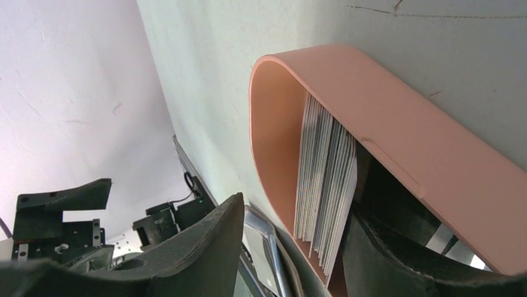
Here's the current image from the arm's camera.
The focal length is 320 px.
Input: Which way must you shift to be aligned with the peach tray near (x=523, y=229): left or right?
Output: Right
